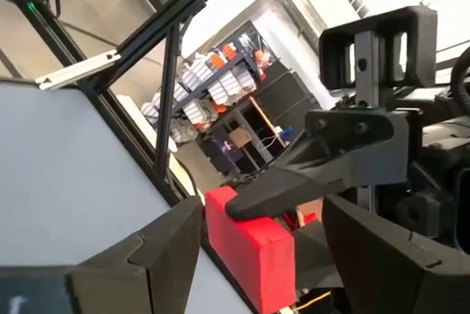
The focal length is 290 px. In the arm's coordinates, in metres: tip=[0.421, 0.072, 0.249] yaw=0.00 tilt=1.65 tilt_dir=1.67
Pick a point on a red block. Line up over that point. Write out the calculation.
Red block: pixel (253, 243)
Where the gripper would land: (261, 206)
Error right in the picture ≈ 0.004 m
Error up in the picture ≈ -0.013 m
Picture right, in the arm's axes = (cos(yaw), sin(yaw)) = (cos(0.00), sin(0.00)) = (1.000, 0.000)
Picture up, in the arm's axes = (-sin(yaw), cos(yaw)) = (0.000, 1.000)
Move = error right · picture right + error up · picture up = 0.004 · (1.000, 0.000) + (-0.013) · (0.000, 1.000) = (0.004, -0.013) m
New position = tip + move = (0.421, 0.072) + (0.004, -0.013) = (0.425, 0.059) m
Length of the move = √(0.004² + (-0.013)²) = 0.014 m
Lined up before moving (within 0.02 m)? 0.014 < 0.02, so yes
